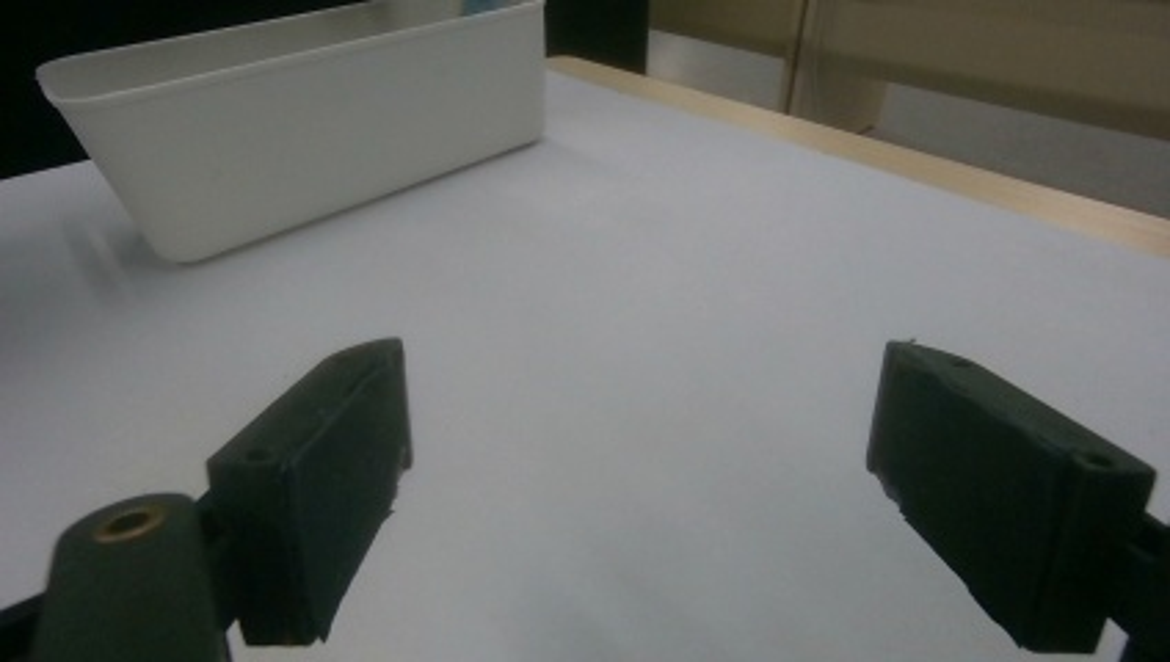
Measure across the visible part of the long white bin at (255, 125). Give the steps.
Real span ≈ 25.9 cm
Edges: (97, 165), (542, 83)
Span in pixels = sqrt((542 - 97)^2 + (165 - 83)^2) = 452 px
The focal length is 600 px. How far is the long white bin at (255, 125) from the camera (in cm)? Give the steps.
Depth = focal length * real span / span in pixels = 600 * 25.9 / 452 = 34.4 cm
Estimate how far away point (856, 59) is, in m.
1.561
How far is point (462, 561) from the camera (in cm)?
19.4
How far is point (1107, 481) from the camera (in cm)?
6.2
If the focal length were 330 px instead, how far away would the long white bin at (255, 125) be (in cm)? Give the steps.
Depth = focal length * real span / span in pixels = 330 * 25.9 / 452 = 18.9 cm
